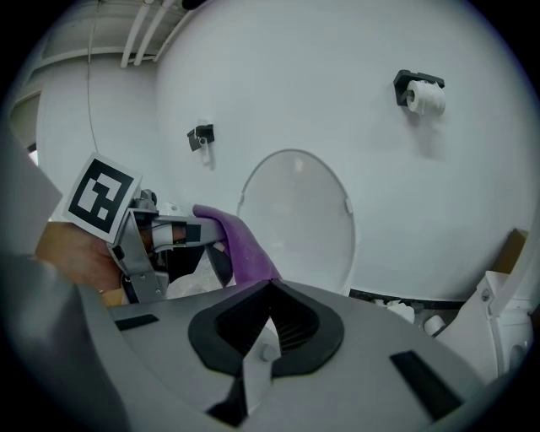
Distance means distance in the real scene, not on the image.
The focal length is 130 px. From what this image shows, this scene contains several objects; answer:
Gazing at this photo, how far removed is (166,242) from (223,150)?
2.513 ft

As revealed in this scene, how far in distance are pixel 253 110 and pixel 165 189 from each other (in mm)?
1523

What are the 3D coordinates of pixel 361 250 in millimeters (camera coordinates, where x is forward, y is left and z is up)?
(523, -427, -152)

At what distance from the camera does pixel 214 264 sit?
163 millimetres

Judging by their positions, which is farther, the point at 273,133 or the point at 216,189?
the point at 216,189

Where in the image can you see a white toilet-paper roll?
[422,97]

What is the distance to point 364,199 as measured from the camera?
43.8 centimetres

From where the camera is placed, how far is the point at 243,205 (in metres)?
0.381

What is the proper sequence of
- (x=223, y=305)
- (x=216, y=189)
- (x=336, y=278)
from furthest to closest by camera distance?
(x=216, y=189) > (x=336, y=278) > (x=223, y=305)

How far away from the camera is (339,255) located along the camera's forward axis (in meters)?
0.276

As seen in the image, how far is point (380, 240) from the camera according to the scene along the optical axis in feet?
1.510

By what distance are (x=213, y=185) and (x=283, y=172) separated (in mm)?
756

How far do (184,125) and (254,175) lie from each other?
1.029 meters

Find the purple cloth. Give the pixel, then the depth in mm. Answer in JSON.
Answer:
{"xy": [242, 251], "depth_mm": 146}

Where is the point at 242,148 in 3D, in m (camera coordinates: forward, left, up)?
(0.624, 0.157, 0.378)

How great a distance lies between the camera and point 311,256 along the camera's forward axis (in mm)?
326

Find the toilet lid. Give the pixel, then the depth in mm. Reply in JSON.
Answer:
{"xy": [298, 221], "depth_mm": 316}

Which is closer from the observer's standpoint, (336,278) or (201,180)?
(336,278)

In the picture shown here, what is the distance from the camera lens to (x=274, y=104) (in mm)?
448

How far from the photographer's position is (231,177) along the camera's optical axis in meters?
0.751
